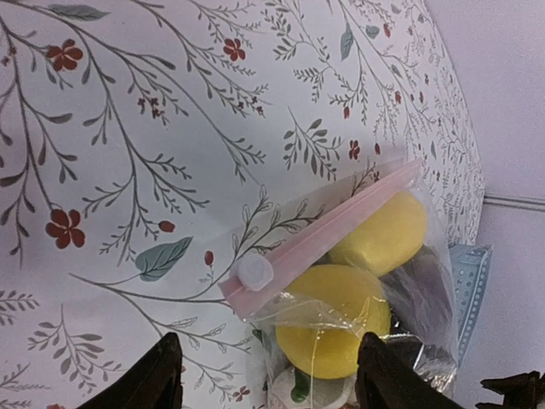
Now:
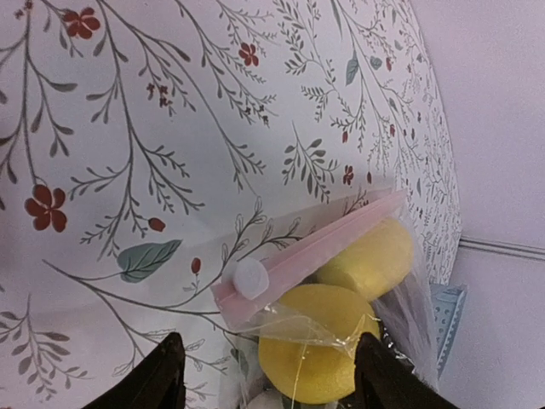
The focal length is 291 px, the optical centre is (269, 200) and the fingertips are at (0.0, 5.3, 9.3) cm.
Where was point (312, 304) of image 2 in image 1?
[321, 288]
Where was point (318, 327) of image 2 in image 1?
[328, 311]
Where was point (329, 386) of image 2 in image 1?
[342, 363]
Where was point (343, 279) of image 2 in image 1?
[354, 257]
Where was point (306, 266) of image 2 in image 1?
[312, 253]
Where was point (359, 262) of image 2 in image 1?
[369, 240]
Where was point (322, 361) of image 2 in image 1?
[334, 341]
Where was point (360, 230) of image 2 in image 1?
[367, 210]
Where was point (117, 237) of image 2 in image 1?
[132, 243]
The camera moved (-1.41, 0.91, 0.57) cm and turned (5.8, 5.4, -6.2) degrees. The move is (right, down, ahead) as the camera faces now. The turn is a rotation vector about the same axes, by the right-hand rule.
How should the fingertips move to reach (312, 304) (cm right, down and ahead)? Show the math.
Same point in image 1: (321, 288)
Lens distortion: small
Corrected for the turn = (321, 288) rotated by (-5.8, -5.4, 6.2) degrees = (283, 324)
Disparity in x = 283 - 312 = -29 px
Pixels from centre = 283 - 269 = 14 px
Depth = (focal length × move right - pixels from centre × move ahead) / disparity = (291 × (-1.41) - 14 × 0.57) / (-29) = (-410.31 - 7.98) / (-29) = -418.29 / (-29) = 14.4 cm
Right of the camera ≈ 2.2 cm
Down from the camera ≈ 5.5 cm
From the fingertips = (right, down, depth) - fingertips = (2.2, 5.5, 14.4) - (0.0, 5.3, 9.3) = (2.2, 0.2, 5.1) cm
Would the fingertips close on that exact spot? no
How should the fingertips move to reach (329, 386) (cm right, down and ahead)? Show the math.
Same point in image 1: (342, 363)
Lens distortion: significant, but it mostly cancels in the depth
Corrected for the turn = (342, 363) rotated by (-5.8, -5.4, 6.2) degrees = (297, 407)
Disparity in x = 297 - 329 = -32 px
Pixels from centre = 297 - 269 = 28 px
Depth = (focal length × move right - pixels from centre × move ahead) / disparity = (291 × (-1.41) - 28 × 0.57) / (-32) = (-410.31 - 15.96) / (-32) = -426.27 / (-32) = 13.3 cm
Right of the camera ≈ 3.2 cm
Down from the camera ≈ 10.1 cm
From the fingertips = (right, down, depth) - fingertips = (3.2, 10.1, 13.3) - (0.0, 5.3, 9.3) = (3.2, 4.8, 4.0) cm
Would the fingertips close on that exact spot? no
